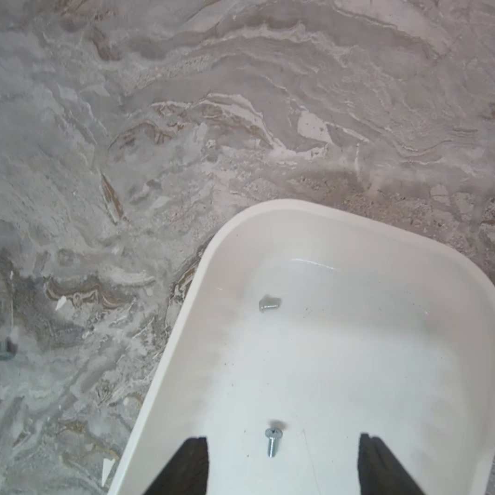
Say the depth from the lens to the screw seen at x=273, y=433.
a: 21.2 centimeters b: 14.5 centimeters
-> a: 21.2 centimeters
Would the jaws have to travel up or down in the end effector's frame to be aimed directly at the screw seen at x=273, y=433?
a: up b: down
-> b: down
